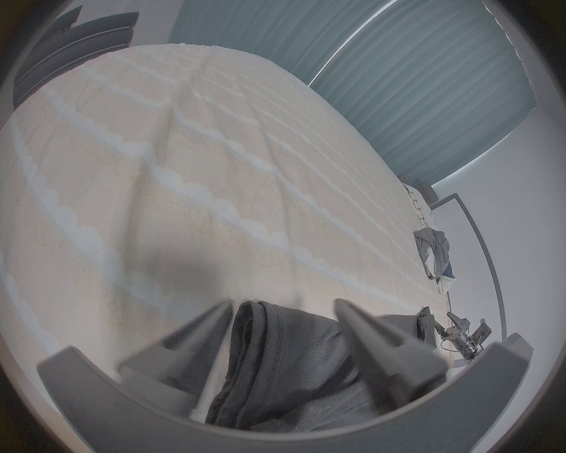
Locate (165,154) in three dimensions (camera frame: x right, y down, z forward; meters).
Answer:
(-0.102, -0.064, 0.107)

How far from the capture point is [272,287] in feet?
0.385

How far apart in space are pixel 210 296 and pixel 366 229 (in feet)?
0.872

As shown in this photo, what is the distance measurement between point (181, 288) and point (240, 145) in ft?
0.514

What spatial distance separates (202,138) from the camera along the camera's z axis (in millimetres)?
137

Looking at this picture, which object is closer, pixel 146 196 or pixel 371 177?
pixel 146 196

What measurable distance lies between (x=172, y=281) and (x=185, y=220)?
0.044m

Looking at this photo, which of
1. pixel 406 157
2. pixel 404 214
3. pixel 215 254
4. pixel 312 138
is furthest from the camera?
pixel 406 157

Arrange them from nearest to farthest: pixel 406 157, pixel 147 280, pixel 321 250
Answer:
pixel 147 280 → pixel 321 250 → pixel 406 157

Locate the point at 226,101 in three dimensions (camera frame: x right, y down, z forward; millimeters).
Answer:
(-87, -196, 191)

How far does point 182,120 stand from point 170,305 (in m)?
0.182

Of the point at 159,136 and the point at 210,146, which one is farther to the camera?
the point at 210,146

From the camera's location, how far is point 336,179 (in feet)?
0.881

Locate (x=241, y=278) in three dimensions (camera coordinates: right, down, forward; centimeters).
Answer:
(-3.0, 3.8, 10.7)

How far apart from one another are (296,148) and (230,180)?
0.487 ft

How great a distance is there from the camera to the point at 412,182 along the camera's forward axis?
1.452 metres

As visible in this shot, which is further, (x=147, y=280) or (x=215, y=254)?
(x=215, y=254)

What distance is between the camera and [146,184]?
0.289 feet

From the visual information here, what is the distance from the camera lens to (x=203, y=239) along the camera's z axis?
0.102m

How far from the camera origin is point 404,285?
0.277 meters

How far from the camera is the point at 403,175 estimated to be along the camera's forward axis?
140.8 centimetres

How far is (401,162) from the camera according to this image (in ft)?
4.248

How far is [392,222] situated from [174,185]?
1.626 feet
